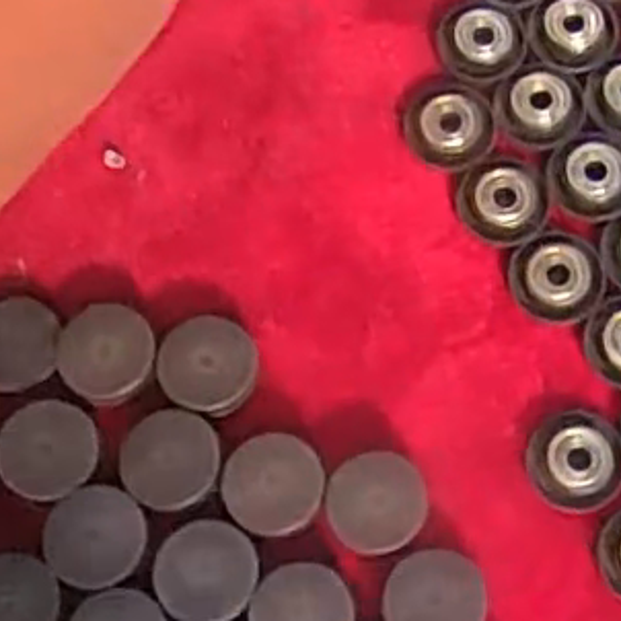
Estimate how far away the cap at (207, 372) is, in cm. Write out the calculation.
Edge pixels: (155, 366), (258, 366)
Actual span ≈ 3.5 cm
Apparent span = 258 - 155 = 103 px
Focal length ≈ 1170 px
Distance = focal length * actual span / apparent span = 1170 * 3.5 / 103 = 39.8 cm
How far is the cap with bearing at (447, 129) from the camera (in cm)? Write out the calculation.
Edge pixels: (400, 122), (493, 122)
Actual span ≈ 3.4 cm
Apparent span = 493 - 400 = 93 px
Distance = focal length * actual span / apparent span = 1170 * 3.4 / 93 = 42.8 cm
